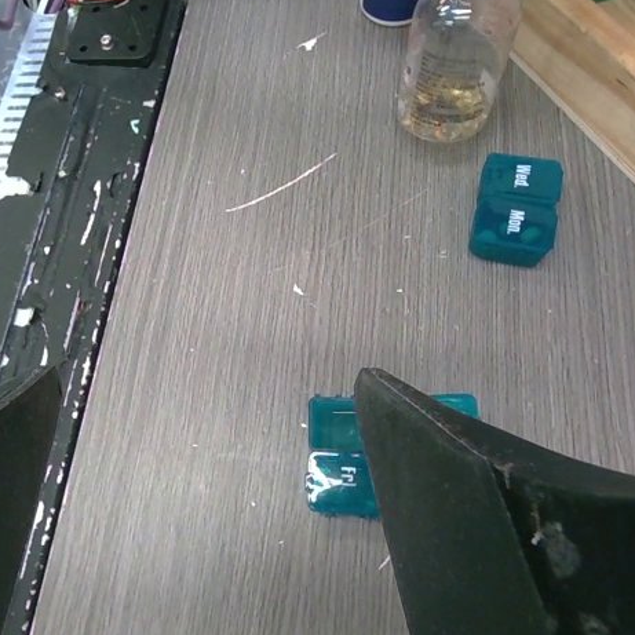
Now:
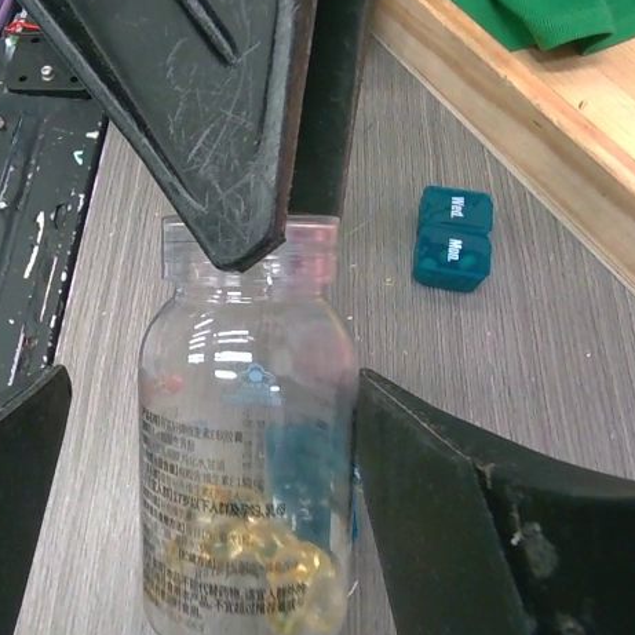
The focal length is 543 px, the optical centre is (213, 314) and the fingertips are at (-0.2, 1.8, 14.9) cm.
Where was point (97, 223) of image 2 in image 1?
[150, 192]
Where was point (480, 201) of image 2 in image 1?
[548, 169]
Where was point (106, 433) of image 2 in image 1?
[153, 395]
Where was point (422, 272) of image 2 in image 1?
[478, 244]
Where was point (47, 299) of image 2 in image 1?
[101, 265]
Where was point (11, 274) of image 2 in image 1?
[69, 241]
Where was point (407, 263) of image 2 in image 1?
[464, 235]
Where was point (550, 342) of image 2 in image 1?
[619, 322]
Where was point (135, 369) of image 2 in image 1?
[183, 336]
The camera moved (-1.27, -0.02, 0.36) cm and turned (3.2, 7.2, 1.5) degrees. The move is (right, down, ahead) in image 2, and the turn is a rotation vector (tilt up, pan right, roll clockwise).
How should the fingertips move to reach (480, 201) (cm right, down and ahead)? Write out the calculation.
Same point in image 1: (548, 169)
Lens distortion: small, but the point shifts too little to triangulate reliably
Estimated depth ~ 31.2 cm
Right of the camera ~ 15.5 cm
Down from the camera ~ -6.6 cm
From the fingertips = (right, down, depth) - fingertips = (15.5, -6.6, 31.2) - (-0.2, 1.8, 14.9) = (15.7, -8.4, 16.3) cm
Between the fingers? no
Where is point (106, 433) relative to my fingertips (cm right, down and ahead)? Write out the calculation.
Same point in image 1: (153, 395)
Lens distortion: small
With the camera's turn undone = (153, 395) rotated by (-3.2, -7.2, -1.5) degrees = (84, 431)
Shift in x = 84 - 106 = -22 px
Pixels from centre = 84 - 213 = -129 px
Depth = (focal length * move right - pixels from centre * move ahead) / shift = (543 * (-1.27) - (-129) * 0.36) / (-22) = (-689.61 - (-46.44)) / (-22) = -643.17 / (-22) = 29.2 cm
Right of the camera = (x - centre x) * depth / focal length = (106 - 213) * 29.2 / 543 = -5.8 cm
Down from the camera = (y - centre y) * depth / focal length = (433 - 314) * 29.2 / 543 = 6.4 cm
From the fingertips = (right, down, depth) - fingertips = (-5.8, 6.4, 29.2) - (-0.2, 1.8, 14.9) = (-5.6, 4.6, 14.3) cm
Between the fingers? no
